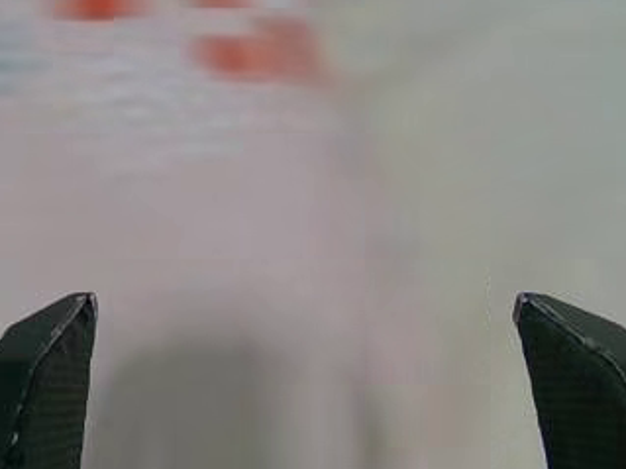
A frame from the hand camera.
Which would the camera see as farther away: the spot at x=124, y=24 or the spot at x=340, y=373?

Depth comparison of the spot at x=124, y=24 and the spot at x=340, y=373: the farther is the spot at x=124, y=24.

Tell me how far into the scene the pillow at x=4, y=93 sits, measured from the camera. In cm, please.

Seen from the camera, the pillow at x=4, y=93 lies at a depth of 26.3 centimetres.

What depth would a depth sensor at the camera report for the spot at x=157, y=144 (cm)?

By my estimate, the spot at x=157, y=144 is 26.1 centimetres from the camera.

Depth of the spot at x=311, y=44 from the viewer (cm)?

The z-distance from the camera to the spot at x=311, y=44 is 32.7 centimetres.

Work out how far the spot at x=175, y=81 is from the camera's viewpoint. In cm, please.

In camera coordinates, the spot at x=175, y=81 has a depth of 27.7 centimetres.

Next, the distance between the spot at x=157, y=144 and the pillow at x=4, y=93. In cm, please.

In the real scene, the spot at x=157, y=144 and the pillow at x=4, y=93 are separated by 5.7 centimetres, point to point.

Please report the distance between the lens and the spot at x=108, y=128. In cm, please.

From the viewpoint of this photo, the spot at x=108, y=128 is 26.1 centimetres away.

How far from the camera would you say the spot at x=85, y=169 is (cm)?

The camera is separated from the spot at x=85, y=169 by 25.0 centimetres.

